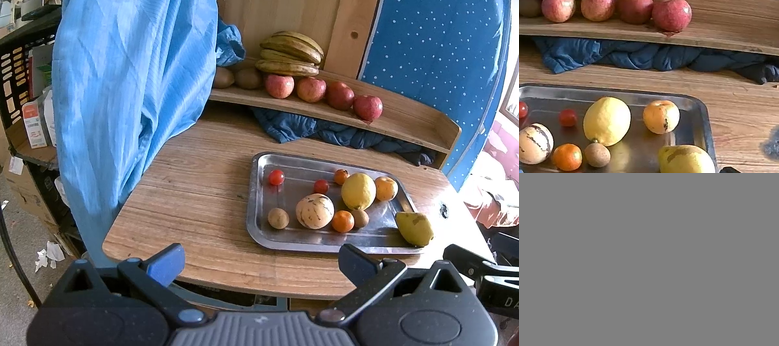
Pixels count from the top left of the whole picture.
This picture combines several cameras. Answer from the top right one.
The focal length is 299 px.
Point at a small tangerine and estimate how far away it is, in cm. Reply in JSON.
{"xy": [567, 157], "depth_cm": 33.5}
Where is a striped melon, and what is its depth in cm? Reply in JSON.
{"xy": [530, 143], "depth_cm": 32.8}
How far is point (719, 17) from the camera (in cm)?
56.5
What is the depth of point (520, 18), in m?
0.587
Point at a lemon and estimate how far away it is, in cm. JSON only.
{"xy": [606, 121], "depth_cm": 35.3}
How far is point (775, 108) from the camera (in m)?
0.443
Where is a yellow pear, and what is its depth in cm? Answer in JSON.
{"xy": [686, 170], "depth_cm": 30.7}
